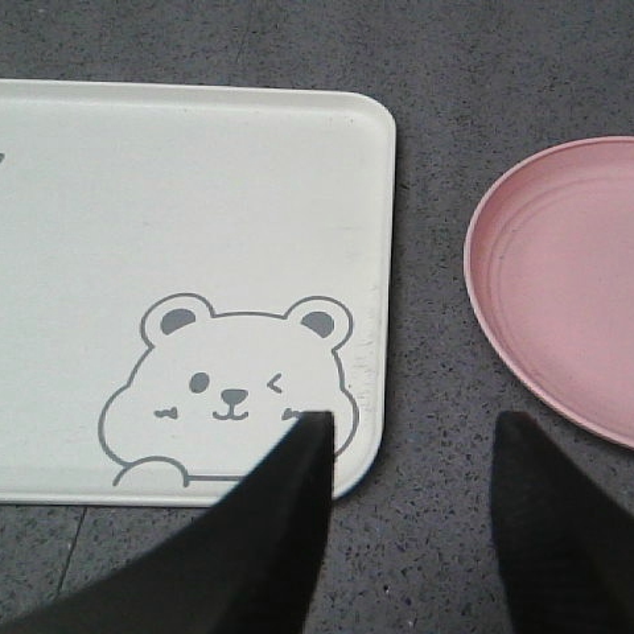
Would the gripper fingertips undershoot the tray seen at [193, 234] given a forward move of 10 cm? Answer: yes
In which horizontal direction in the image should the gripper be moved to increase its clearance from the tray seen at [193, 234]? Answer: right
